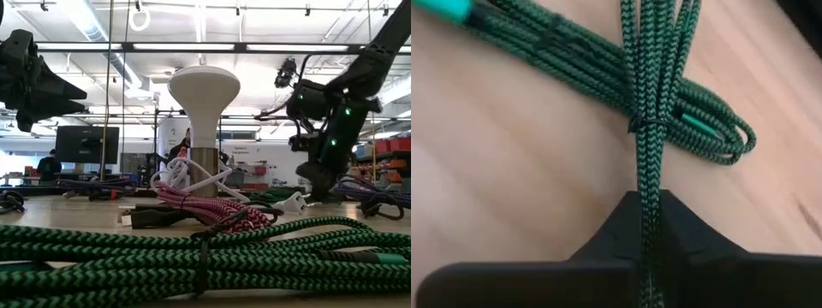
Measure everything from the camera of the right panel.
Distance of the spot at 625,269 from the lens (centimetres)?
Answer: It's roughly 3.4 centimetres from the lens.
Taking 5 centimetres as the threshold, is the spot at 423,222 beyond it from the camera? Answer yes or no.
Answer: yes
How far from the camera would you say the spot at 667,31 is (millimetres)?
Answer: Maybe 119 millimetres.
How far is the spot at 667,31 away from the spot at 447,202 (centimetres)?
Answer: roughly 11.2 centimetres
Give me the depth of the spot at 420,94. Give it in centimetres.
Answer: About 10.7 centimetres from the camera.
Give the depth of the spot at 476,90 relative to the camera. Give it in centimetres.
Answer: 11.4 centimetres from the camera.
